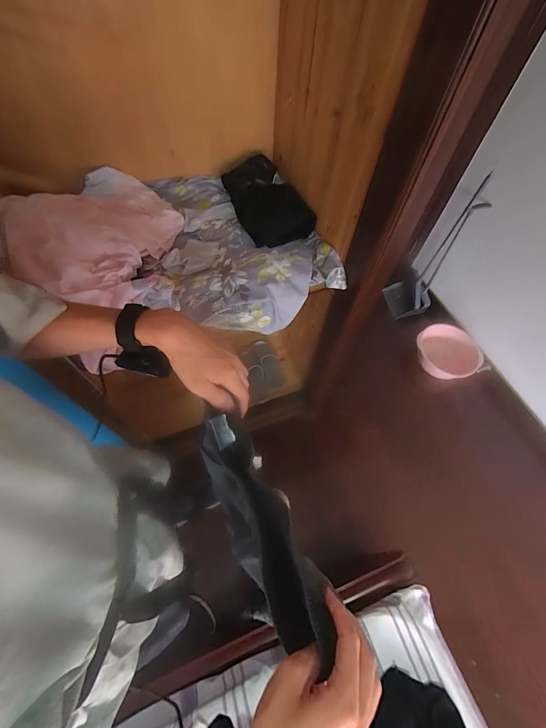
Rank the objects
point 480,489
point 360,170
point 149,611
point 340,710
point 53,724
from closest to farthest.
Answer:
point 340,710 → point 53,724 → point 149,611 → point 360,170 → point 480,489

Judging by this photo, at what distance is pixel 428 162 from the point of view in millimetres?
500

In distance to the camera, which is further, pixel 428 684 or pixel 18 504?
pixel 428 684

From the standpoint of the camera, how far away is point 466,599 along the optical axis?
4.269 ft

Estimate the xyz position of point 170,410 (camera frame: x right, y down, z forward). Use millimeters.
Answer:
(-449, 186, 1443)

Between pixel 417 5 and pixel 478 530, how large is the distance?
1698 mm

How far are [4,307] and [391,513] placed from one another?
1.58 meters

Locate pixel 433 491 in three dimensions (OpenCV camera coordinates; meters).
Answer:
(0.727, 0.560, 1.502)

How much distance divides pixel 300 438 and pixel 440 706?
0.90m

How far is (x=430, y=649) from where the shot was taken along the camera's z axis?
2.922 feet

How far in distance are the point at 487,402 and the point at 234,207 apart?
1507mm

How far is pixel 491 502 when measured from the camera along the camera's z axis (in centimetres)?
144.6

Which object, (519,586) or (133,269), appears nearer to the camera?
(133,269)

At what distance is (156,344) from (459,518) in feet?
5.14

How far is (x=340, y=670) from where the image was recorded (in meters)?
0.28

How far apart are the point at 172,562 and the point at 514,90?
6.043 ft

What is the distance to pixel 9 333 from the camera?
34.2 centimetres

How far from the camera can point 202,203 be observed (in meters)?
0.98

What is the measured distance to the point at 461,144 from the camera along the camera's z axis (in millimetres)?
1247

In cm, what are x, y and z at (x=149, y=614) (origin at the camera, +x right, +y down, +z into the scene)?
(-16.3, 32.4, 46.1)

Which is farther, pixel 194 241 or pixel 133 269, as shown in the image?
pixel 194 241

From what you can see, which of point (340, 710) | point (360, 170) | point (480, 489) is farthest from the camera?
point (480, 489)

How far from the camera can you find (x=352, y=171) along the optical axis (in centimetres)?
79.8
